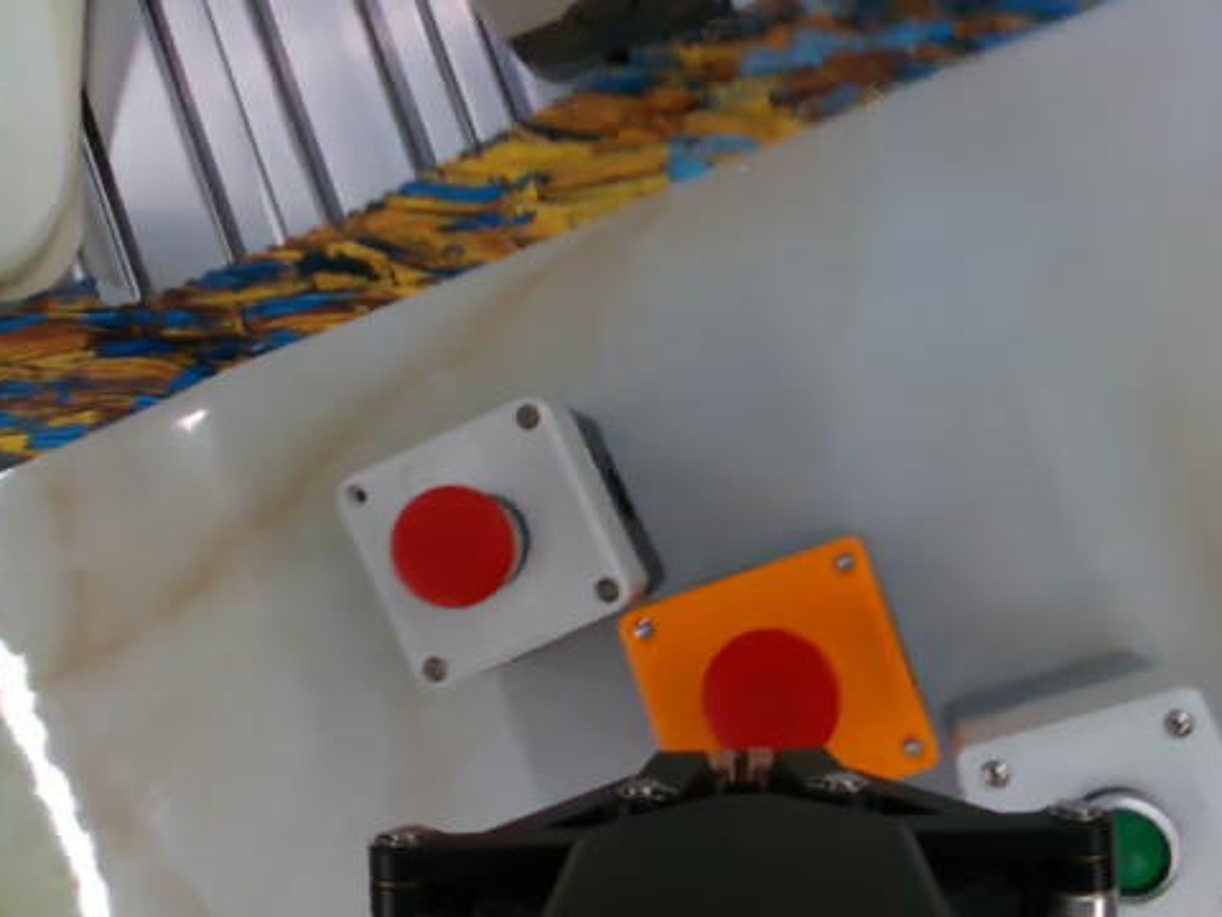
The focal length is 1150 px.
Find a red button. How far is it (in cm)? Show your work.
Location: (454, 536)
Edge pixels: (393, 547), (523, 547)
Size in the image = 523 - 393 = 130 px
Actual size ≈ 3.6 cm
Depth = focal length × actual size / size in the image = 1150 × 3.6 / 130 = 31.8 cm
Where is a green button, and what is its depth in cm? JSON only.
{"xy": [1139, 839], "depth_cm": 31.4}
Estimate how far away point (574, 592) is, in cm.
34.7
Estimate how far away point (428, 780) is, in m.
0.424
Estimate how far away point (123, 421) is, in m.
0.437
